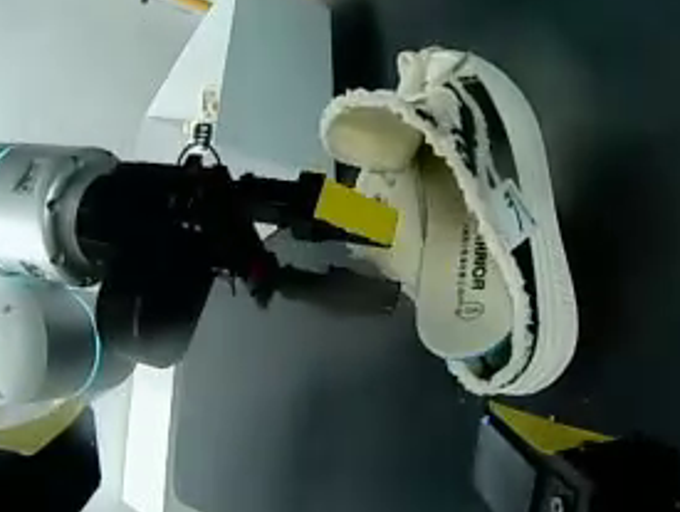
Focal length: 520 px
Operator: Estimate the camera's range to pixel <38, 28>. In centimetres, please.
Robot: 150.4 centimetres
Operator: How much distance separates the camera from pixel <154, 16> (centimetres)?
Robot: 177.4 centimetres
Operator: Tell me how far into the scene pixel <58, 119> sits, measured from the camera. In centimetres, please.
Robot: 151.7 centimetres
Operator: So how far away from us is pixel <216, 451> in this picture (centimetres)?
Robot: 62.7 centimetres
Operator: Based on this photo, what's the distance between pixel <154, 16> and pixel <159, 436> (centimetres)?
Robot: 152.8 centimetres
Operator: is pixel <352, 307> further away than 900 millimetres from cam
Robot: no
